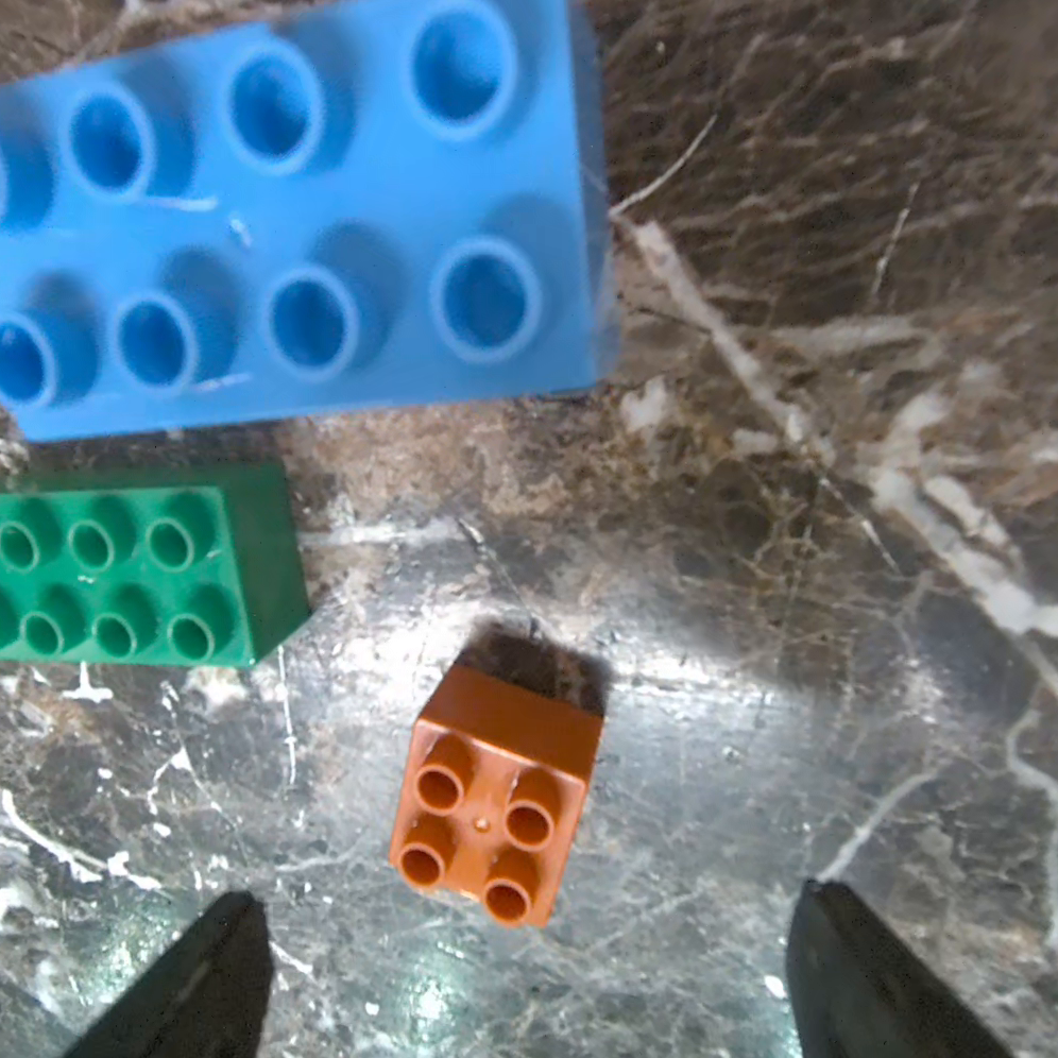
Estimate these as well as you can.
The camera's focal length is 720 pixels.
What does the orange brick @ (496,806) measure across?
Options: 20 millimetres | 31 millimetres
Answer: 31 millimetres
